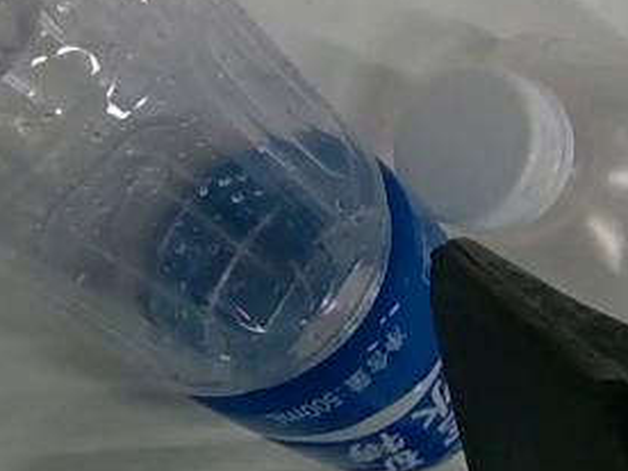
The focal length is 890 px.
blue-labelled bottle pixel	(x=167, y=219)
depth reading for point (x=335, y=392)	18.1 centimeters
